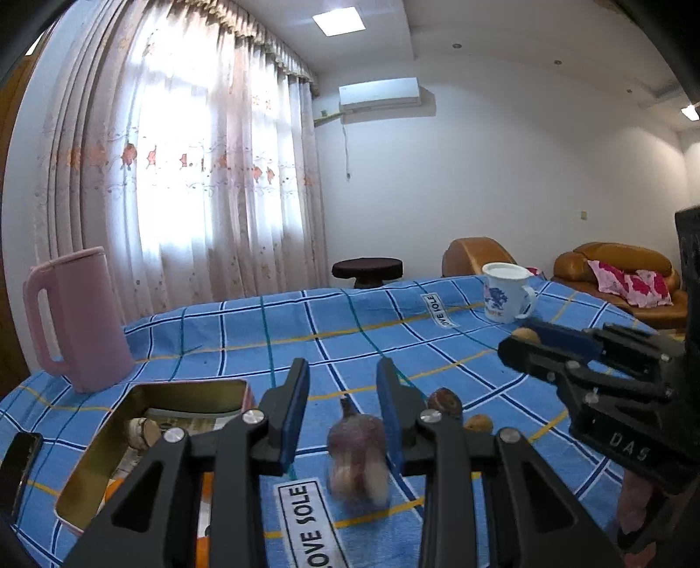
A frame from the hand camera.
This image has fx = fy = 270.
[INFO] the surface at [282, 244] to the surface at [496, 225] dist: 200 centimeters
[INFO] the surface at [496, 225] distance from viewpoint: 223 centimeters
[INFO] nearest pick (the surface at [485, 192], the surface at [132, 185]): the surface at [132, 185]
